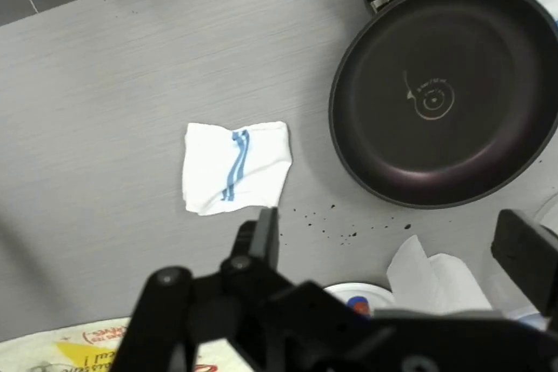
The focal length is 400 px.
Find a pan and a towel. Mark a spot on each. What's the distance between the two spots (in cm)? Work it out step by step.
Pan: at (448, 95), depth ≈ 56.2 cm
Towel: at (237, 163), depth ≈ 61.5 cm
Difference in the image plane ≈ 32.3 cm
Depth difference = 61.5 − 56.2 = 5.3 cm
Total distance = √(difference in the image plane² + depth difference²) = √(32.3² + 5.3²) = 32.7 cm
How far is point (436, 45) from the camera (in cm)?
53.2
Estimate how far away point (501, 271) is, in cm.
71.1
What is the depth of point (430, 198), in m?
0.59
